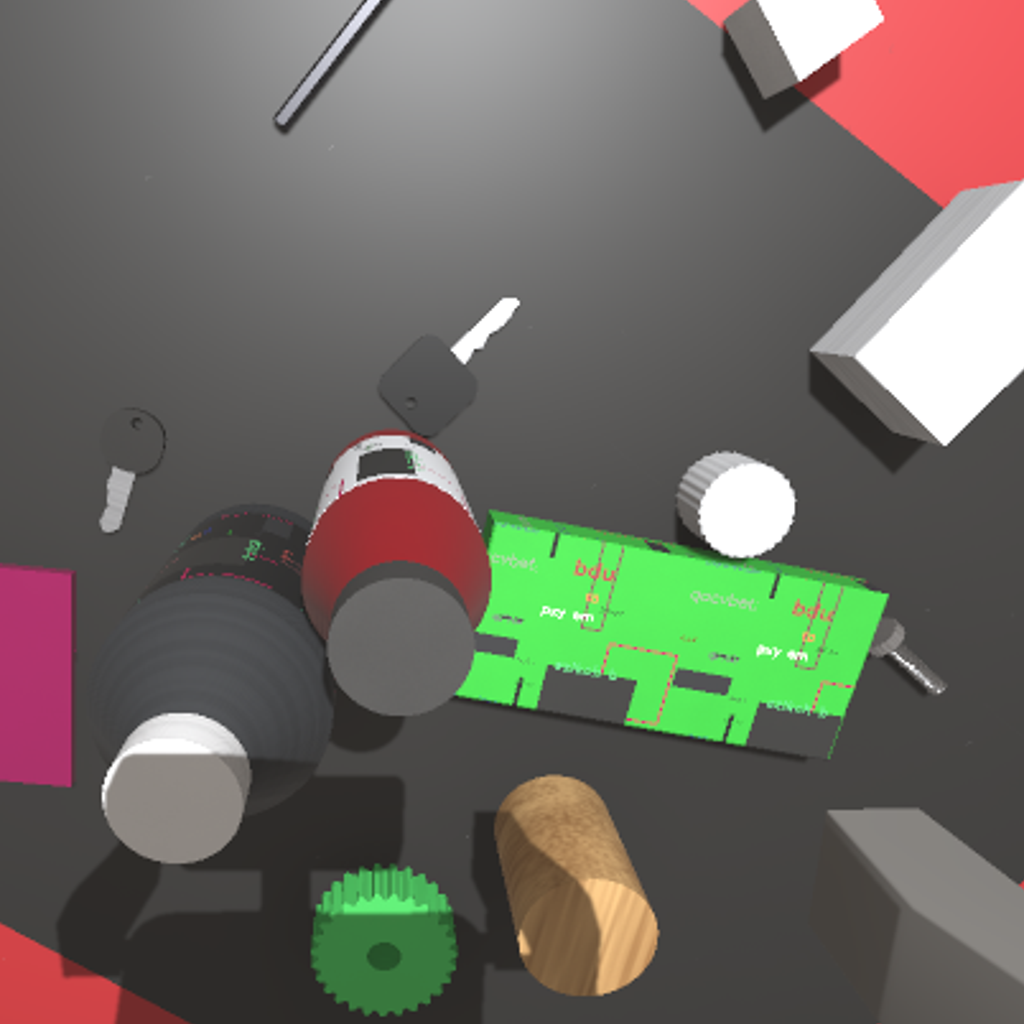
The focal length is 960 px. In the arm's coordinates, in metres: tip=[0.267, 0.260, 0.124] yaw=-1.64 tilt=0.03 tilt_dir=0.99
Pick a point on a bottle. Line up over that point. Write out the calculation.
Bottle: pixel (398, 602)
Spot straight below the gripper: (367, 602)
Error right in the image ~ 0.006 m
Error up in the image ~ 0.000 m
Image right, in the arm's axes = (cos(yaw), sin(yaw)) = (cos(-1.64), sin(-1.64)) = (-0.069, -0.998)
Image up, in the arm's axes = (-sin(yaw), cos(yaw)) = (0.998, -0.069)
Move = error right * image right + error up * image up = 0.006 * (-0.069, -0.998) + 0.000 * (0.998, -0.069) = (0.000, -0.006) m
New position = tip + move = (0.267, 0.260) + (0.000, -0.006) = (0.267, 0.254) m
Distance to move = sqrt(0.000**2 + (-0.006)**2) = 0.006 m
Lined up before moving (within 0.02 m)? 0.006 < 0.02, so yes
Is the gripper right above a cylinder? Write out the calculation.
Cylinder: pixel (571, 890)
Spot straight below the gripper: (367, 602)
Error right in the image ~ 0.064 m
Error up in the image ~ -0.125 m
Image right, in the arm's axes = (cos(yaw), sin(yaw)) = (cos(-1.64), sin(-1.64)) = (-0.069, -0.998)
Image up, in the arm's axes = (-sin(yaw), cos(yaw)) = (0.998, -0.069)
Move = error right * image right + error up * image up = 0.064 * (-0.069, -0.998) + (-0.125) * (0.998, -0.069) = (-0.129, -0.055) m
New position = tip + move = (0.267, 0.260) + (-0.129, -0.055) = (0.138, 0.205) m
Distance to move = sqrt((-0.129)**2 + (-0.055)**2) = 0.140 m
Lined up (within 0.02 m)? 0.140 >= 0.02, so no
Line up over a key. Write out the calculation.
Key: pixel (439, 375)
Spot straight below the gripper: (367, 602)
Error right in the image ~ 0.023 m
Error up in the image ~ 0.033 m
Image right, in the arm's axes = (cos(yaw), sin(yaw)) = (cos(-1.64), sin(-1.64)) = (-0.069, -0.998)
Image up, in the arm's axes = (-sin(yaw), cos(yaw)) = (0.998, -0.069)
Move = error right * image right + error up * image up = 0.023 * (-0.069, -0.998) + 0.033 * (0.998, -0.069) = (0.031, -0.025) m
New position = tip + move = (0.267, 0.260) + (0.031, -0.025) = (0.298, 0.235) m
Distance to move = sqrt(0.031**2 + (-0.025)**2) = 0.040 m
Lined up before moving (within 0.02 m)? 0.040 >= 0.02, so no
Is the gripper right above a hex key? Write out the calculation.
Hex key: pixel (332, 57)
Spot straight below the gripper: (367, 602)
Error right in the image ~ -0.011 m
Error up in the image ~ 0.129 m
Image right, in the arm's axes = (cos(yaw), sin(yaw)) = (cos(-1.64), sin(-1.64)) = (-0.069, -0.998)
Image up, in the arm's axes = (-sin(yaw), cos(yaw)) = (0.998, -0.069)
Move = error right * image right + error up * image up = -0.011 * (-0.069, -0.998) + 0.129 * (0.998, -0.069) = (0.130, 0.002) m
New position = tip + move = (0.267, 0.260) + (0.130, 0.002) = (0.397, 0.262) m
Distance to move = sqrt(0.130**2 + 0.002**2) = 0.130 m
Lined up (within 0.02 m)? 0.130 >= 0.02, so no
